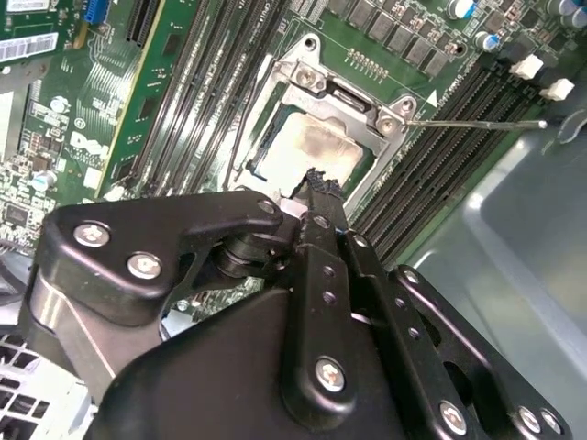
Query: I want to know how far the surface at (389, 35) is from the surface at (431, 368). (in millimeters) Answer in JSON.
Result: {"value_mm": 141}
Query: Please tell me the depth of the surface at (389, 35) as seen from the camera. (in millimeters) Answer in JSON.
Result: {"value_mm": 159}
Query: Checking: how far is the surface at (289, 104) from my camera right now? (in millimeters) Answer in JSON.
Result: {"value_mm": 173}
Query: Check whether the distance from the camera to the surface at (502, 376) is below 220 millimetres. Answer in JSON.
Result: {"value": true}
